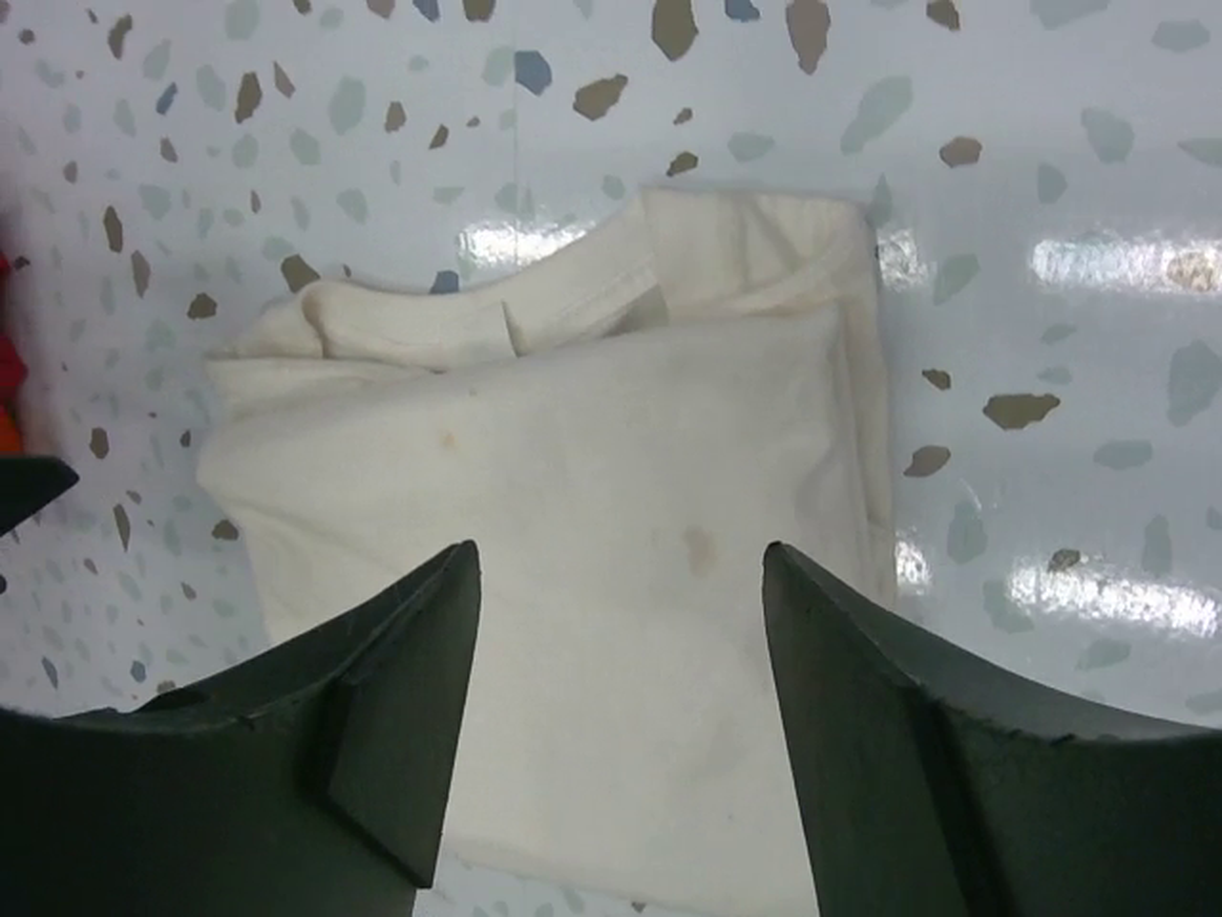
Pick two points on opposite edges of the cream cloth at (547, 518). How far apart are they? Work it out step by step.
Real span ≈ 23.2 cm
Opposite edges: (547, 258), (547, 877)
Span in pixels = 877 - 258 = 619 px
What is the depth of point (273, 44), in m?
0.281
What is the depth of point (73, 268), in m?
0.357
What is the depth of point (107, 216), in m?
0.339
